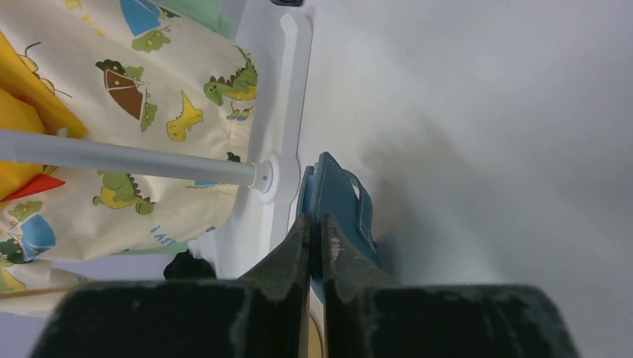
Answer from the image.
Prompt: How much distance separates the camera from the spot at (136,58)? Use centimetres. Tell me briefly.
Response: Along the camera's viewing axis, the spot at (136,58) is 33.6 centimetres out.

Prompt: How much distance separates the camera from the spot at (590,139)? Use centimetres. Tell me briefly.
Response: Along the camera's viewing axis, the spot at (590,139) is 13.4 centimetres out.

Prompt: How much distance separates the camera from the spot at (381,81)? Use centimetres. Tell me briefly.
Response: Along the camera's viewing axis, the spot at (381,81) is 25.0 centimetres out.

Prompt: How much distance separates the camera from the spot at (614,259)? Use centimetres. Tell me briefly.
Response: Along the camera's viewing axis, the spot at (614,259) is 12.4 centimetres out.

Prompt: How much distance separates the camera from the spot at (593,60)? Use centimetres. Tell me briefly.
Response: Along the camera's viewing axis, the spot at (593,60) is 13.6 centimetres out.

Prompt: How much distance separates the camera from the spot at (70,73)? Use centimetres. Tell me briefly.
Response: Along the camera's viewing axis, the spot at (70,73) is 30.9 centimetres out.

